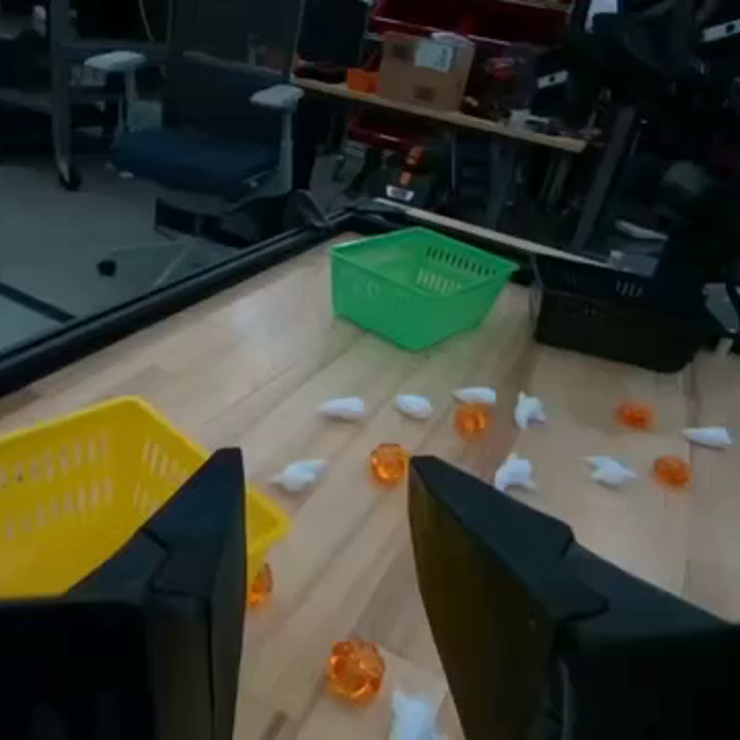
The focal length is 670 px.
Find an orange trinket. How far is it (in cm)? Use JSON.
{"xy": [354, 671], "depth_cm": 26.2}
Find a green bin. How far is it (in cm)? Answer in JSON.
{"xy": [383, 286], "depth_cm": 52.7}
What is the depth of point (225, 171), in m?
2.134
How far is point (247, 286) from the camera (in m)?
0.606
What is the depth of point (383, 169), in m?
2.691
